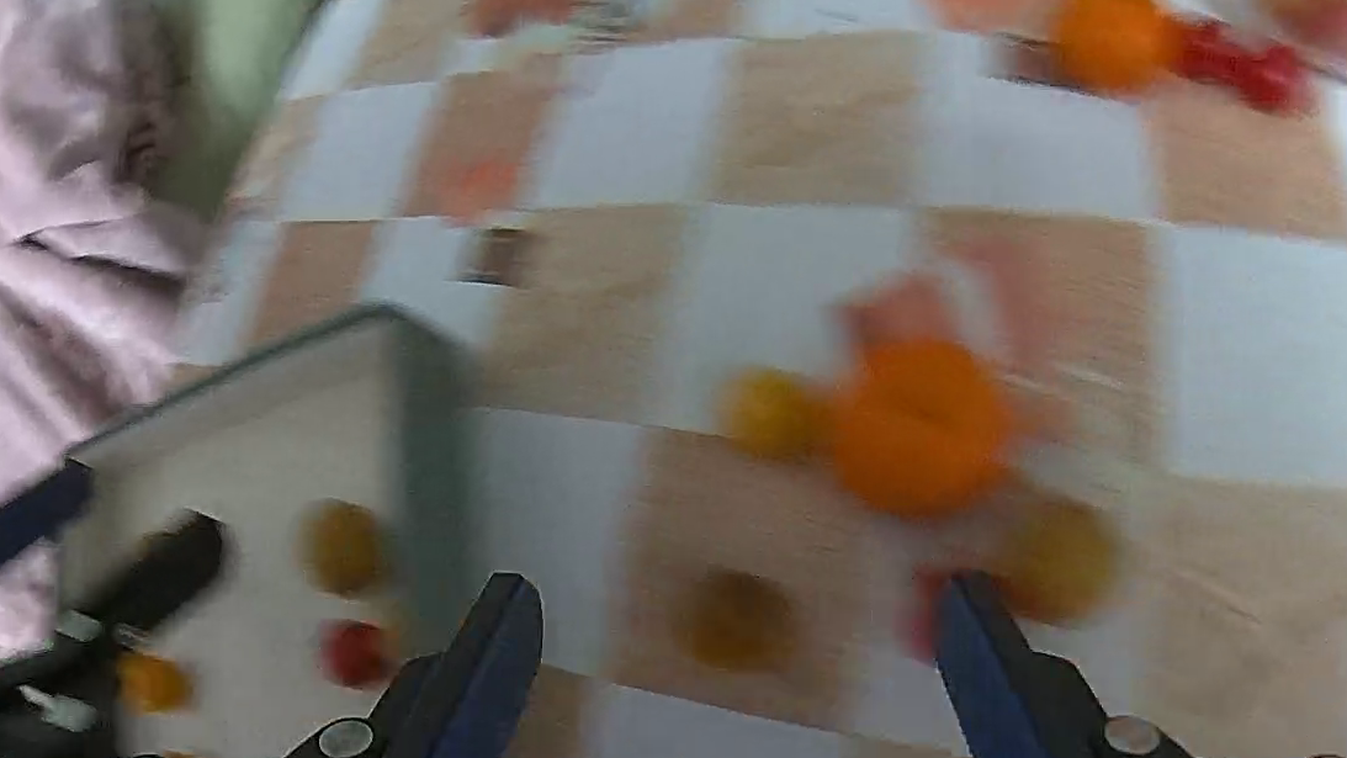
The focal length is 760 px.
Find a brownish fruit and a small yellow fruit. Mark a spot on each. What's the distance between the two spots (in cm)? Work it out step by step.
Brownish fruit: at (737, 618), depth ≈ 16.8 cm
Small yellow fruit: at (768, 408), depth ≈ 17.8 cm
Offset in the image plane ≈ 4.8 cm
Depth offset = 17.8 - 16.8 = 1.0 cm
Total distance = √(offset in the image plane² + depth offset²) = √(4.8² + 1.0²) = 4.9 cm
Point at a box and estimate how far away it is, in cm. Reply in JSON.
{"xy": [263, 375], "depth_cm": 20.7}
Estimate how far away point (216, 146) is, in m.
0.559
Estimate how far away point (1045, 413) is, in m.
0.165
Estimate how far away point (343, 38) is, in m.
0.300
